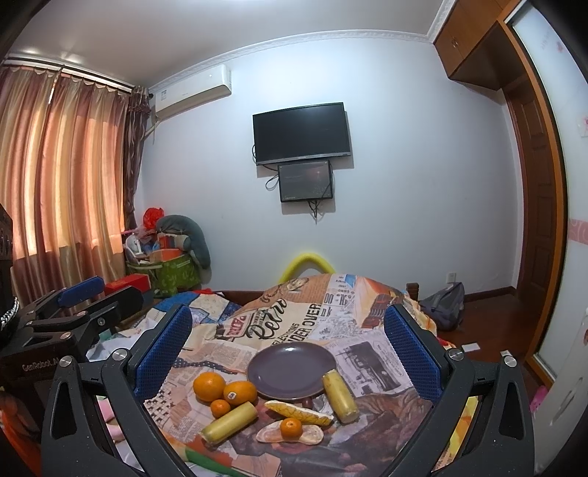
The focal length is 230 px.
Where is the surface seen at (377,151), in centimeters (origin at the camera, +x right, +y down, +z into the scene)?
(67.9, -69.3, 152.6)

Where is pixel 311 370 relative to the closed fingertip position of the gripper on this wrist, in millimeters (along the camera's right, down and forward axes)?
(51, 238, 304)

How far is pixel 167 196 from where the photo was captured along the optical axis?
77.31 inches

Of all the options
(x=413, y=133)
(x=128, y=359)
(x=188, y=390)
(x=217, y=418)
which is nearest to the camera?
(x=128, y=359)

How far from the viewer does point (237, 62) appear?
5.244ft

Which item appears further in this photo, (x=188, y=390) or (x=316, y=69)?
(x=316, y=69)

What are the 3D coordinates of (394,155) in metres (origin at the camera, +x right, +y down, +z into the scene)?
(0.818, -0.670, 1.501)

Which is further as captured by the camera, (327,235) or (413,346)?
(327,235)

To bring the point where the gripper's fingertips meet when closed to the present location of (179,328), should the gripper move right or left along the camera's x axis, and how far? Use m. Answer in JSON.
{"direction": "left", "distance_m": 0.052}

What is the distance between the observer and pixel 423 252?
1.583 metres

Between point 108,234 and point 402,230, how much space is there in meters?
2.391

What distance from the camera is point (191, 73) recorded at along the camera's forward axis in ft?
5.514

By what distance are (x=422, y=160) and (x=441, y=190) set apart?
0.277 meters

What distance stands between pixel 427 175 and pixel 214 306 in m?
1.755

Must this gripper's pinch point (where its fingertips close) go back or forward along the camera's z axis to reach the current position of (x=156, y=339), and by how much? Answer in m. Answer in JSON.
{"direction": "back", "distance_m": 0.051}

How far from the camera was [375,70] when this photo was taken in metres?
1.378

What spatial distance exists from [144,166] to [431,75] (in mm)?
2946

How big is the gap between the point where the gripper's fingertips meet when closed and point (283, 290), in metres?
0.834

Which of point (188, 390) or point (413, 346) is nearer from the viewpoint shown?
point (413, 346)

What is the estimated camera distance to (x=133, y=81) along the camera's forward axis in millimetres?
1534

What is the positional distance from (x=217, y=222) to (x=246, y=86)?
1.252m

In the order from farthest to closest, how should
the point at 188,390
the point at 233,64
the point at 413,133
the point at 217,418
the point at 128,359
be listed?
1. the point at 233,64
2. the point at 413,133
3. the point at 188,390
4. the point at 217,418
5. the point at 128,359

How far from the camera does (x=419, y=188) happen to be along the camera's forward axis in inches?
59.20

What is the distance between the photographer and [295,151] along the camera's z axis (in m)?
1.578

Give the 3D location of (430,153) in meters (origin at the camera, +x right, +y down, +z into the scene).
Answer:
(1.121, -0.706, 1.429)

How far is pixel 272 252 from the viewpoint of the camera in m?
1.836

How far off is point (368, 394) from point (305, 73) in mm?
2071
